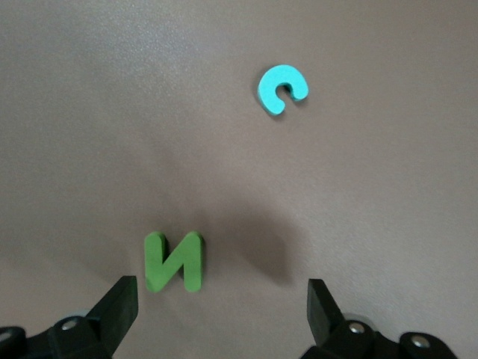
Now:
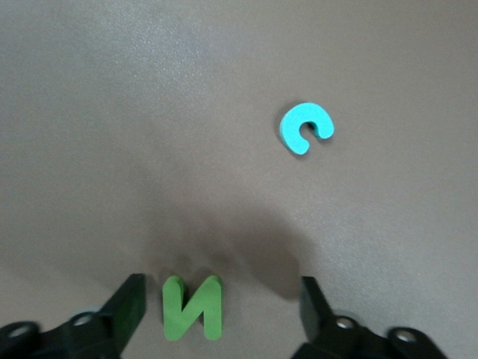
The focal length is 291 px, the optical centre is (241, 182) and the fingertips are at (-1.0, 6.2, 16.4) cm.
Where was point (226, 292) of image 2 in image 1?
[206, 247]
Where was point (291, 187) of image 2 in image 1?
[268, 147]
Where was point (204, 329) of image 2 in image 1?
[184, 282]
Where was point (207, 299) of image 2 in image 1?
[187, 252]
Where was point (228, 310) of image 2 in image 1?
[209, 266]
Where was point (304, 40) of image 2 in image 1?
[281, 5]
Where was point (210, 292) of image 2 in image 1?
[190, 245]
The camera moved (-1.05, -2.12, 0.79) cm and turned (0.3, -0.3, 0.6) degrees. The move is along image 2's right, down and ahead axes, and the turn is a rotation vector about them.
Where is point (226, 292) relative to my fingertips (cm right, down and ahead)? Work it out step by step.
Same point in image 1: (206, 247)
Lens distortion: small
With the camera's turn undone = (206, 247) rotated by (-0.3, 0.3, -0.6) degrees = (208, 249)
Shift in y = 249 - 292 = -43 px
Pixels from centre = 249 - 182 = 67 px
Depth = (focal length · move down - pixels from centre · move ahead) / shift = (291 · (-2.12) - 67 · 0.79) / (-43) = (-616.92 - 52.93) / (-43) = -669.85 / (-43) = 15.6 cm
Right of the camera = (x - centre x) · depth / focal length = (226 - 241) · 15.6 / 291 = -0.8 cm
Down from the camera = (y - centre y) · depth / focal length = (292 - 182) · 15.6 / 291 = 5.9 cm
From the fingertips = (right, down, depth) - fingertips = (-0.8, 5.9, 15.6) - (-1.0, 6.2, 16.4) = (0.2, -0.3, -0.8) cm
Would the fingertips close on that exact spot? yes
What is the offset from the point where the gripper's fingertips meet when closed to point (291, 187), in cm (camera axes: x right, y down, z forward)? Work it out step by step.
Same point in image 1: (268, 147)
Lens distortion: small
With the camera's turn undone = (268, 147) rotated by (-0.3, 0.3, -0.6) degrees = (269, 148)
Shift in y = 148 - 187 = -39 px
Pixels from centre = 148 - 182 = -34 px
Depth = (focal length · move down - pixels from centre · move ahead) / shift = (291 · (-2.12) - (-34) · 0.79) / (-39) = (-616.92 - (-26.86)) / (-39) = -590.06 / (-39) = 15.1 cm
Right of the camera = (x - centre x) · depth / focal length = (291 - 241) · 15.1 / 291 = 2.6 cm
Down from the camera = (y - centre y) · depth / focal length = (187 - 182) · 15.1 / 291 = 0.3 cm
From the fingertips = (right, down, depth) - fingertips = (2.6, 0.3, 15.1) - (-1.0, 6.2, 16.4) = (3.6, -5.9, -1.3) cm
Would the fingertips close on that exact spot? no
